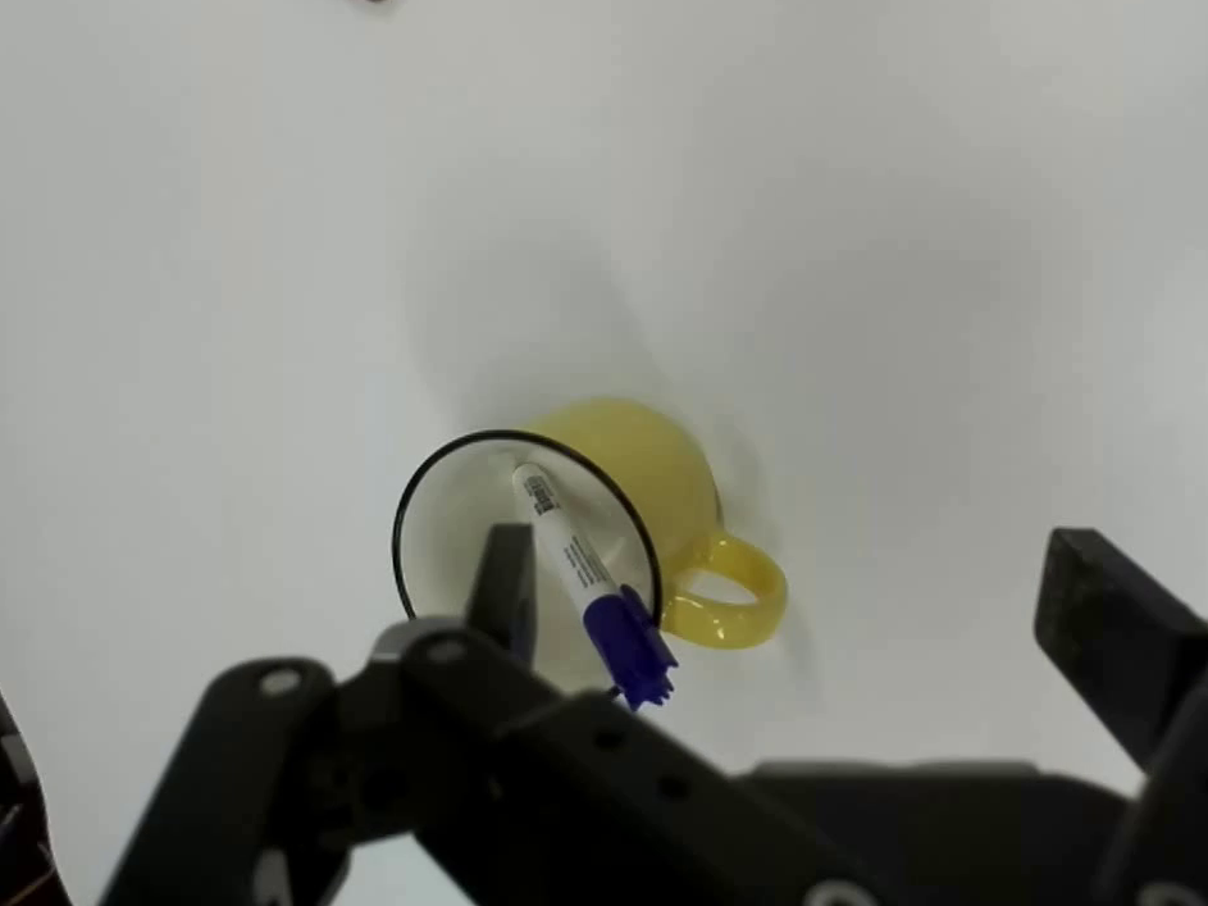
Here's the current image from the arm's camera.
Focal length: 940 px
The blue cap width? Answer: 1.9 centimeters
